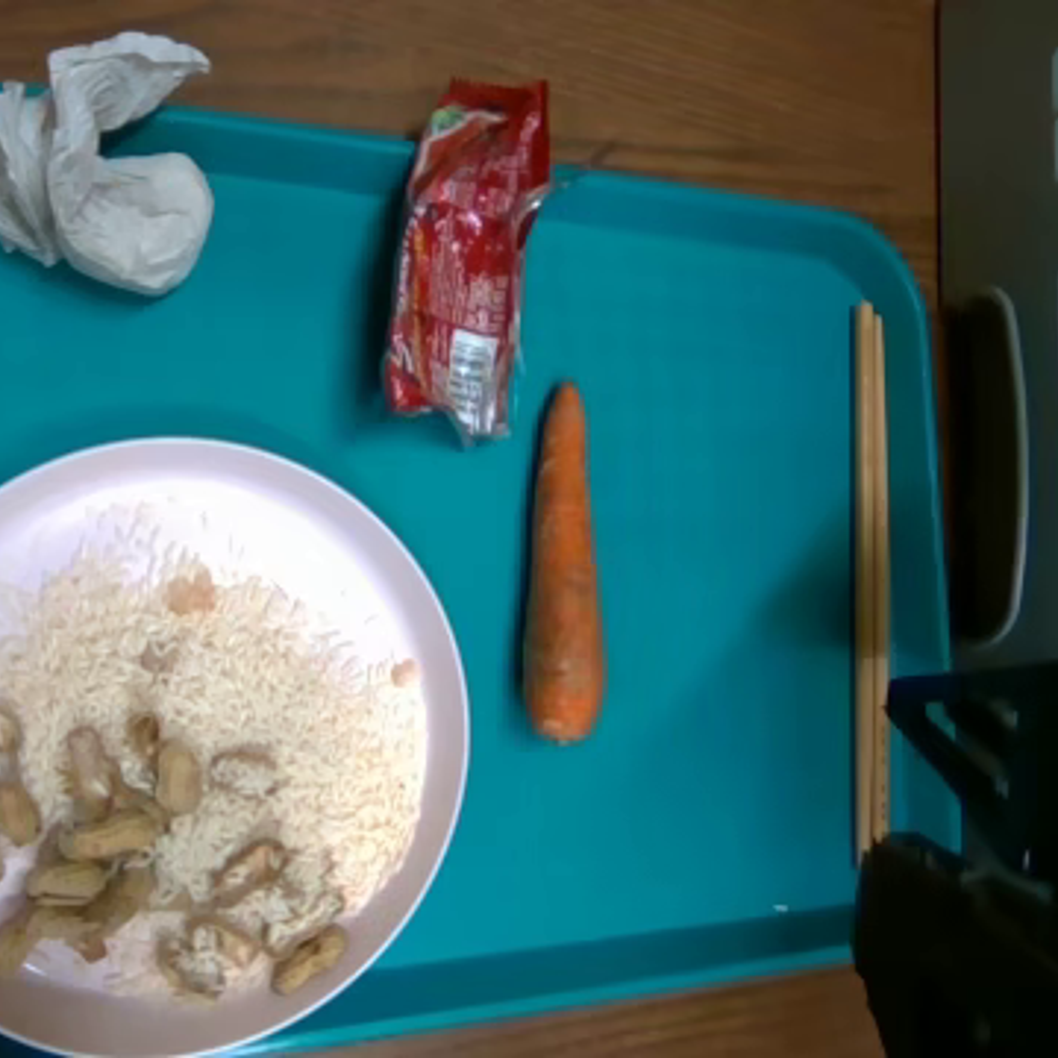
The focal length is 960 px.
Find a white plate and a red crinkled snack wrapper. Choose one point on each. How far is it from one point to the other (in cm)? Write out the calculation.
White plate: pixel (236, 504), depth ≈ 31.0 cm
Red crinkled snack wrapper: pixel (483, 160), depth ≈ 33.6 cm
Offset across the image ≈ 14.7 cm
Depth offset = 33.6 − 31.0 = 2.6 cm
Total distance = √(offset across the image² + depth offset²) = √(14.7² + 2.6²) = 14.9 cm
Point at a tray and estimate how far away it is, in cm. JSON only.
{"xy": [648, 871], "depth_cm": 36.1}
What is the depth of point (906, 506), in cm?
41.1
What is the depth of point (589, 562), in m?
0.342
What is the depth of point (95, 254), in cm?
28.7
